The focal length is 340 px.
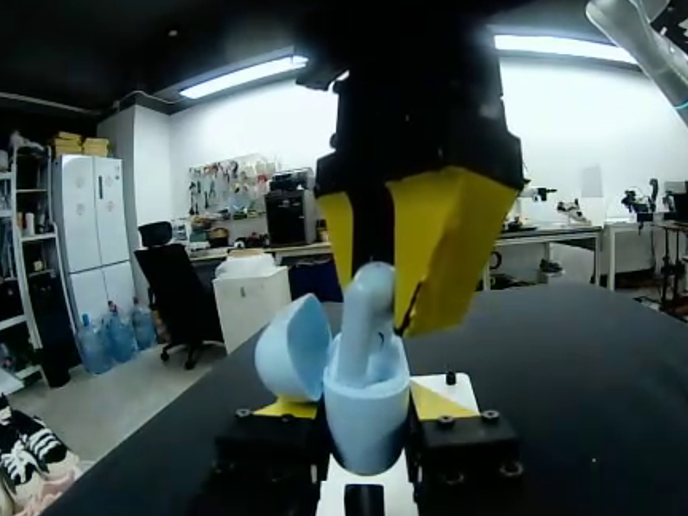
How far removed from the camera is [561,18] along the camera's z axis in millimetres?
2030

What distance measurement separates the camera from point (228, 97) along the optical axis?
132.04 inches

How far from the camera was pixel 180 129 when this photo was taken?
11.499 ft

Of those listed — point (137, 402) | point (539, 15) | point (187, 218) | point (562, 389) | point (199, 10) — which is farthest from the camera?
point (187, 218)

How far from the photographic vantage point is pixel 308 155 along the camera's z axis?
319.8 cm

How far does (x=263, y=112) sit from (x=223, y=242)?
4.702ft

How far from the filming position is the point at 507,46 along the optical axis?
235.1 cm

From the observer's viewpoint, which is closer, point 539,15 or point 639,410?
point 639,410

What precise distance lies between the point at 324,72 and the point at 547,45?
131.74 inches

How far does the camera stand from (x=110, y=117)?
301.6cm

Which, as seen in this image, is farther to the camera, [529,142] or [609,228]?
[529,142]

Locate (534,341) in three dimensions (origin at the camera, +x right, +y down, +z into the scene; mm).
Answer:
(253, 113, 389)

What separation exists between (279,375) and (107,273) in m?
3.441

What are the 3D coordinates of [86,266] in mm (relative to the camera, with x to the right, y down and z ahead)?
(-2374, 79, 2423)

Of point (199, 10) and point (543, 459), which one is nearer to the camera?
point (543, 459)

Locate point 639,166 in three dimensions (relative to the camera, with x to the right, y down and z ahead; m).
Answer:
(3.010, -0.960, 2.362)

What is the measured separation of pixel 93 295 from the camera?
2447 mm

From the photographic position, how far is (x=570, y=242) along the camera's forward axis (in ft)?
7.252

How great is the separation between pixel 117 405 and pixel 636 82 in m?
5.561

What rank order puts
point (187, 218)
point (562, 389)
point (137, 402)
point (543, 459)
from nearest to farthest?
point (543, 459) < point (562, 389) < point (137, 402) < point (187, 218)

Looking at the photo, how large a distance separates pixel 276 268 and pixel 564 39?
3180mm

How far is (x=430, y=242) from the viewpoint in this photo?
0.065 m

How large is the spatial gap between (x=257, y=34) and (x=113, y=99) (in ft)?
6.051
